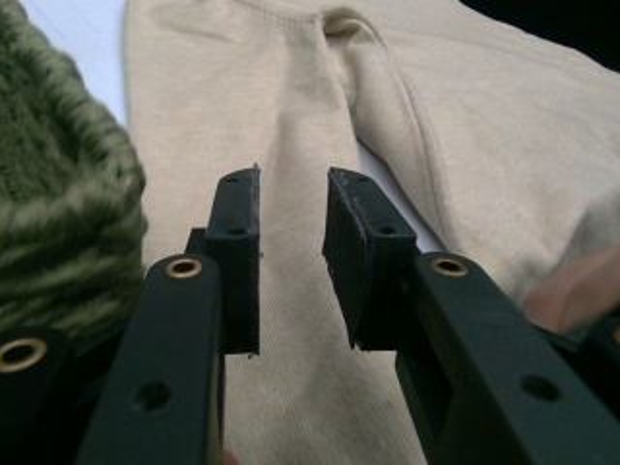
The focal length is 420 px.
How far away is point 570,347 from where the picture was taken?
0.072m

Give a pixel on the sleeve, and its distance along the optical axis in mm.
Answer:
[287,124], 304 mm

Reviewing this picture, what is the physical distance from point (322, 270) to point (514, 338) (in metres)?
0.159

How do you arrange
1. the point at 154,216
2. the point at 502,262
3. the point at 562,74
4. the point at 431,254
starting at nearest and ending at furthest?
the point at 431,254 < the point at 154,216 < the point at 502,262 < the point at 562,74

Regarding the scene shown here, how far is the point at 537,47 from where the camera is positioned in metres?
0.545

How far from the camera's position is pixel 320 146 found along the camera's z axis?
285 mm

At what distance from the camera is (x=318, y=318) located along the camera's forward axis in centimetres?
20.2

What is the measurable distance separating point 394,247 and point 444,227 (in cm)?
17.1

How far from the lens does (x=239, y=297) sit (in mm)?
88

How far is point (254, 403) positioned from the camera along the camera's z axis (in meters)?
0.168

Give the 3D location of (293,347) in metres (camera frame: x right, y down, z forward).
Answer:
(-0.008, 0.052, 0.189)

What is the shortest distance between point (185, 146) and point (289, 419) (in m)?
0.175

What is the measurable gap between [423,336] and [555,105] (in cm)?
44.0

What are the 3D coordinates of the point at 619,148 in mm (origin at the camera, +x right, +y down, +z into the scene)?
(274, -75, 399)

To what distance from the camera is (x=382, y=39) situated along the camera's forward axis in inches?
13.20

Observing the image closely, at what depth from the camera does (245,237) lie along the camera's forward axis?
0.280 ft

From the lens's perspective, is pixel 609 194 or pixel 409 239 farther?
pixel 609 194

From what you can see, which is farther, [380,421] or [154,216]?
[154,216]
